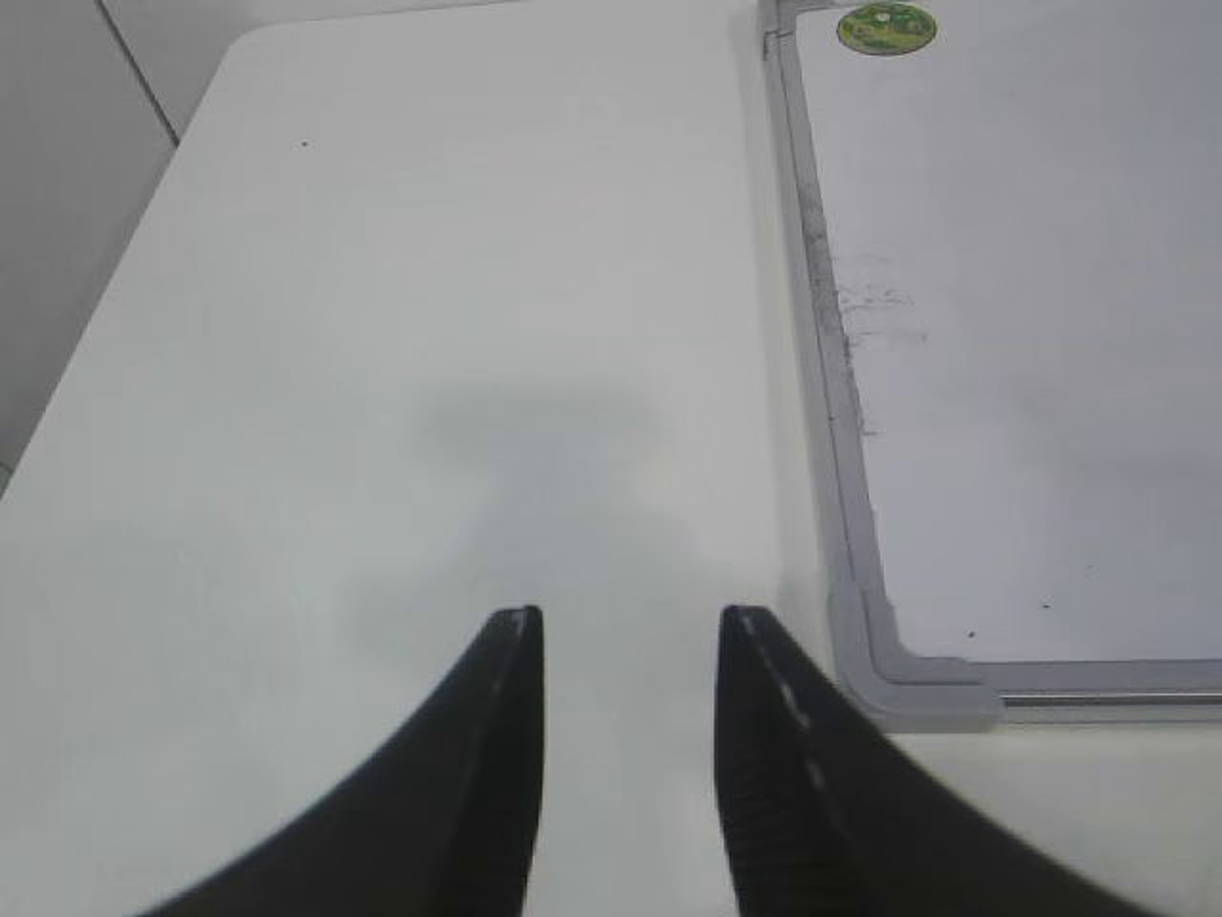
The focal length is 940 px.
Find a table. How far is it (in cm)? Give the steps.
Position in the image: (421, 344)
Endpoints: (23, 458), (808, 458)
Span in pixels = 808 - 23 = 785 px
Real span ≈ 34.1 cm
Depth = focal length * real span / span in pixels = 940 * 34.1 / 785 = 40.8 cm
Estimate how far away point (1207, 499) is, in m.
0.336
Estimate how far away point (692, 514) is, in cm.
36.4
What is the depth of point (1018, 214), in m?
0.439
